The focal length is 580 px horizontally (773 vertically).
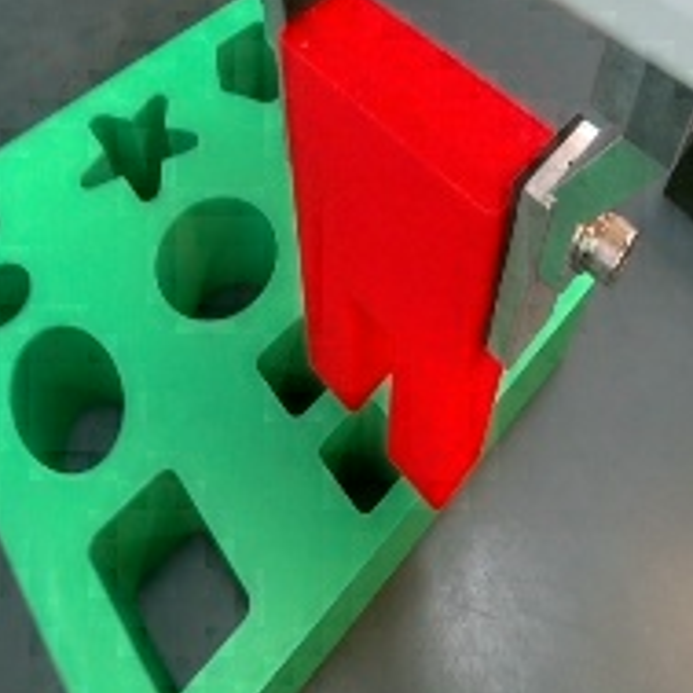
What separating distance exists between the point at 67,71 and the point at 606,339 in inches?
13.02

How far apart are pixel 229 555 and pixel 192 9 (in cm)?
29.0

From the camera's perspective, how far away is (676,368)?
285mm

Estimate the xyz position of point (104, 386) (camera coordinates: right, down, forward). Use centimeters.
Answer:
(-11.2, 1.4, 26.9)

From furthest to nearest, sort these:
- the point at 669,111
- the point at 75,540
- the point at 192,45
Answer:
the point at 192,45 → the point at 75,540 → the point at 669,111

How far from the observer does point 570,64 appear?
385 mm

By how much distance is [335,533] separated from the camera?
20.2cm

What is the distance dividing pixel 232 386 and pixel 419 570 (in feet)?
0.32

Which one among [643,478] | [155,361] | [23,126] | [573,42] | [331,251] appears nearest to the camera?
[331,251]

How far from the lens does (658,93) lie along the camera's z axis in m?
0.08

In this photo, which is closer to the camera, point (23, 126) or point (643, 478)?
point (643, 478)

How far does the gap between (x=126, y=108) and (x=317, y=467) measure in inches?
7.03

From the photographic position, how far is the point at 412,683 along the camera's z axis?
0.23 metres

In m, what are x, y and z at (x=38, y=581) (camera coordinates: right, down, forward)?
(-0.104, 0.059, 0.197)

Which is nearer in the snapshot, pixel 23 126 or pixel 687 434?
pixel 687 434

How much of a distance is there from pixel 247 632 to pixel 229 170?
0.522 ft

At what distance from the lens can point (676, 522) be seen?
252 mm

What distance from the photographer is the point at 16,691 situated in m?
0.23

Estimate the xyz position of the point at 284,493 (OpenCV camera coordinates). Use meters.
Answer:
(-0.022, 0.040, 0.208)

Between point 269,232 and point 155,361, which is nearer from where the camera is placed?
point 155,361

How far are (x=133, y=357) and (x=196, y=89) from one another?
122mm

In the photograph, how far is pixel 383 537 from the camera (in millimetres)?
201

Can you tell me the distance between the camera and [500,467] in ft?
0.87
